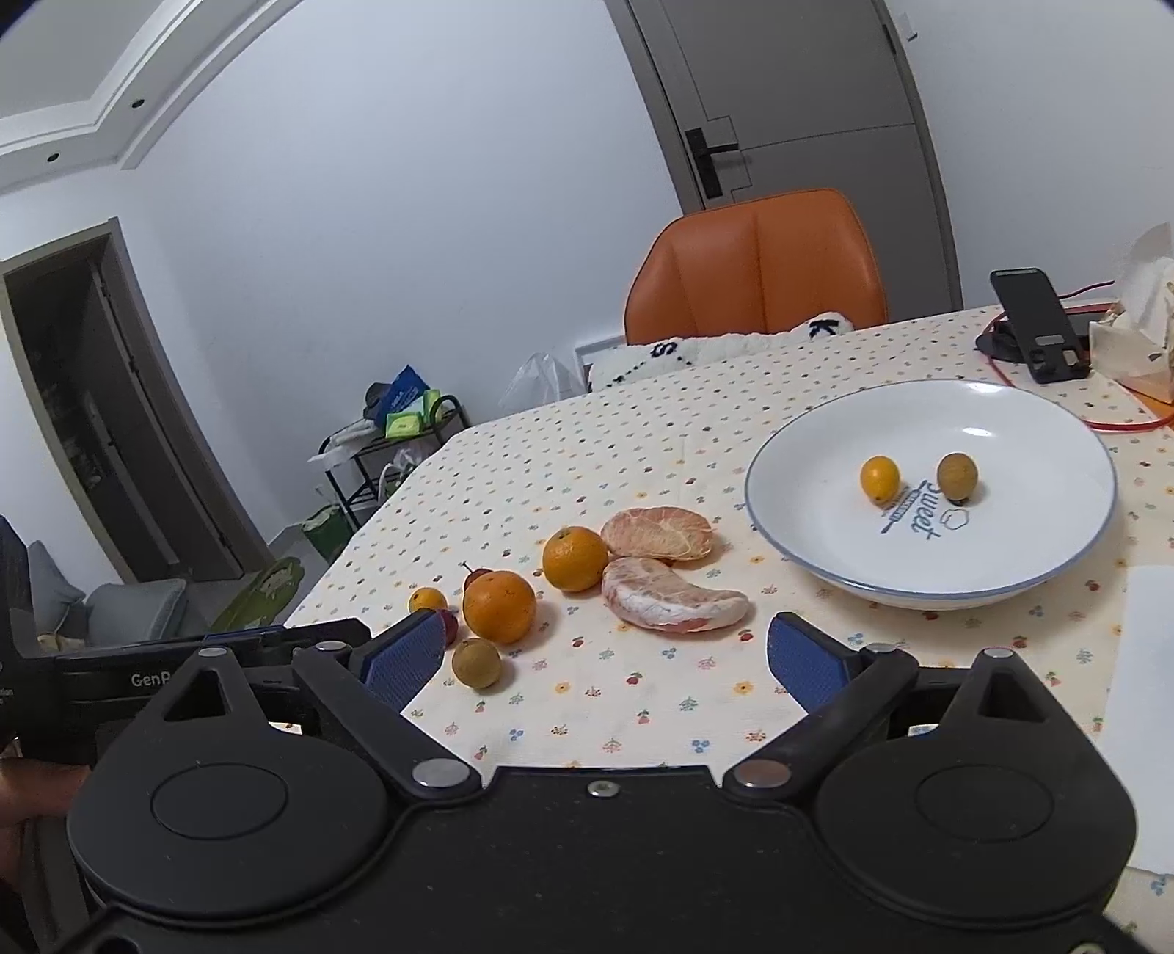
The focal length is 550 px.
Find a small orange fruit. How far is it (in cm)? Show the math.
Position in the image: (577, 551)
Edge pixels: (542, 559), (608, 559)
Span in the image = 608 - 542 = 66 px
Actual span ≈ 3.8 cm
Distance = focal length × actual span / span in the image = 550 × 3.8 / 66 = 31.7 cm
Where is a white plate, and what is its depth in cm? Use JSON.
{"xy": [1041, 505], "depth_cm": 22.3}
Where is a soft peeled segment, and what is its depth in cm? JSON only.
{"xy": [646, 594], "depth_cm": 26.7}
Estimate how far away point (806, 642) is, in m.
0.11
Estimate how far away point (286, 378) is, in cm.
213.6
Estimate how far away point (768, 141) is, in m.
1.42
